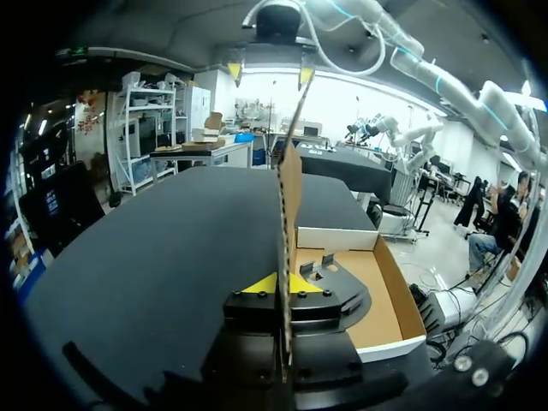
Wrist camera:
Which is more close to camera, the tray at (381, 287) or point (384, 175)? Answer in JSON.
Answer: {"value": "tray at (381, 287)"}
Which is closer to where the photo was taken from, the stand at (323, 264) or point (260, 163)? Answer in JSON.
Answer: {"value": "stand at (323, 264)"}
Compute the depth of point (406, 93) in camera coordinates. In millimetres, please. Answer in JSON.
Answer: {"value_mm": 3132}
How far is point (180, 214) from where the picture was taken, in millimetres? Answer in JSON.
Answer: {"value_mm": 372}
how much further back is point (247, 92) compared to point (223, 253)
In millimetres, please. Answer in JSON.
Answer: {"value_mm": 3719}
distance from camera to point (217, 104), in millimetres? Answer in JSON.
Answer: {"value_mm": 3748}
